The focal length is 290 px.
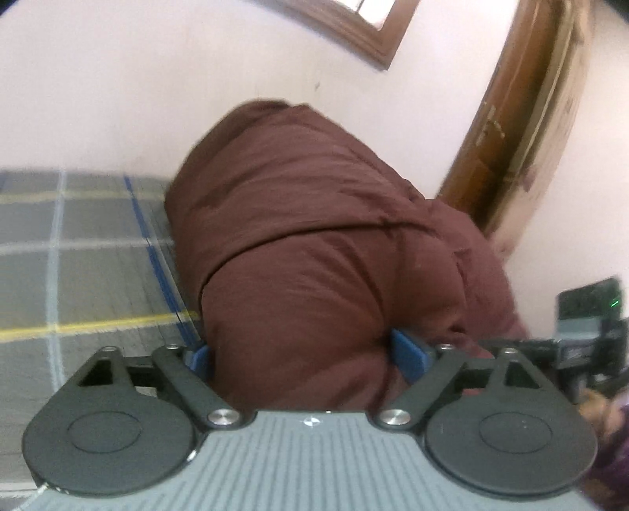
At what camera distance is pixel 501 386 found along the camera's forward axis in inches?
2.55

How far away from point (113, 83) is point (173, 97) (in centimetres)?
9.9

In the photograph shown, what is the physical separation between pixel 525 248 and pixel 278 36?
4.876 ft

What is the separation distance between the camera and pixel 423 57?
0.54 m

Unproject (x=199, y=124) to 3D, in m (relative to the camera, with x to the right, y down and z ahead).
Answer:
(-0.175, -0.217, 0.396)

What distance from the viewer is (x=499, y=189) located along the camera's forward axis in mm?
1101

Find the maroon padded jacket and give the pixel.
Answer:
[314,256]

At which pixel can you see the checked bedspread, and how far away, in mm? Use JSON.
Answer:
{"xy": [79, 251], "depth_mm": 208}

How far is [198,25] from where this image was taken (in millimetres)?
294

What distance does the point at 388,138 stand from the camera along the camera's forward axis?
637 millimetres

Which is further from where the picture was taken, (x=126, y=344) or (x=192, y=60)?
(x=192, y=60)

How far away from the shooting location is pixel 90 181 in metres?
0.30

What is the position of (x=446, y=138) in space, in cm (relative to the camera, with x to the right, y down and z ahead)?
(40.4, -37.8, 76.1)

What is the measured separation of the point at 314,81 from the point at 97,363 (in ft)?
1.74

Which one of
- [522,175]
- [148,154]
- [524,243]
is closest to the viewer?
[148,154]

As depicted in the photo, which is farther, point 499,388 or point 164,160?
point 164,160

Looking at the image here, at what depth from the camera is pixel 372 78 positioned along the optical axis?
51.3cm

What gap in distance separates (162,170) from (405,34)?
0.58m

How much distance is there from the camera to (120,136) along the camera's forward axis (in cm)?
33.1
